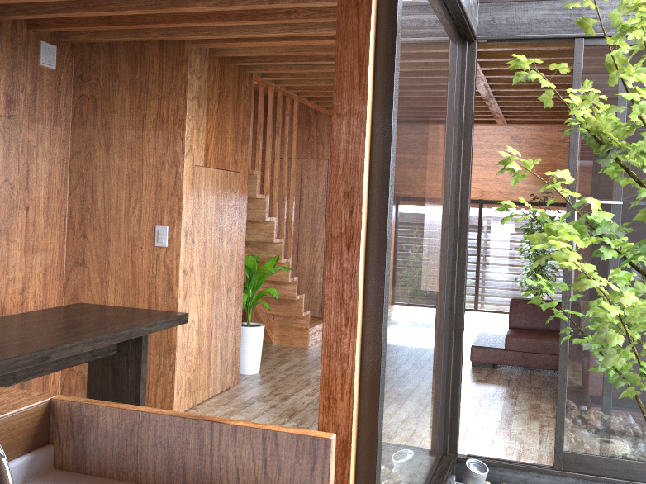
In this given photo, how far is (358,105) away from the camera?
2.00 meters

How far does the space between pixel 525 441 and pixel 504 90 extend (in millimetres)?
2637

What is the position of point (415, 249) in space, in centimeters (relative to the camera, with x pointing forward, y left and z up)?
(287, -36, -3)

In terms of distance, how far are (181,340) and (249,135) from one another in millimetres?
1659

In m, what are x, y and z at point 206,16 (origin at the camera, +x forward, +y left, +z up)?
(3.91, 0.63, 1.22)

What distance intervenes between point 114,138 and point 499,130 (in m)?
5.43

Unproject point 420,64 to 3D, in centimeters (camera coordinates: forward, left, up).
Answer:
(276, -37, 68)

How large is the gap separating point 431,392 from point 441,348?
0.32 m

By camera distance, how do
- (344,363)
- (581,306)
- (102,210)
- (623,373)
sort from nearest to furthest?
(344,363), (623,373), (581,306), (102,210)

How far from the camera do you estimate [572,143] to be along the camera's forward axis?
3.81 metres

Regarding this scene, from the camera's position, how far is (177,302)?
4502 millimetres

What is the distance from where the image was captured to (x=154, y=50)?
4.50 metres

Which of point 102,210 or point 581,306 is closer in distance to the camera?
point 581,306

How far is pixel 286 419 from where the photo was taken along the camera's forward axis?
4593mm

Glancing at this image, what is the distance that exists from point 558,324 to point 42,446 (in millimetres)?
5903

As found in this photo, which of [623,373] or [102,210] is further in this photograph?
[102,210]

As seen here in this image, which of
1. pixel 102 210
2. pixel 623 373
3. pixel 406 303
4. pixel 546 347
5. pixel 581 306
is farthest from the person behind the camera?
pixel 546 347

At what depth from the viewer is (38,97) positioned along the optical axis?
439cm

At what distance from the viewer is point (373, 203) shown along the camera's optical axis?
2049 mm

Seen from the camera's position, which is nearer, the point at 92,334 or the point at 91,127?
the point at 92,334

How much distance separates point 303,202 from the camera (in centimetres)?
778

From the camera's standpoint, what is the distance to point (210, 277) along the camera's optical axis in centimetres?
489

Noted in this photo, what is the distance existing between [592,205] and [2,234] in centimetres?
317
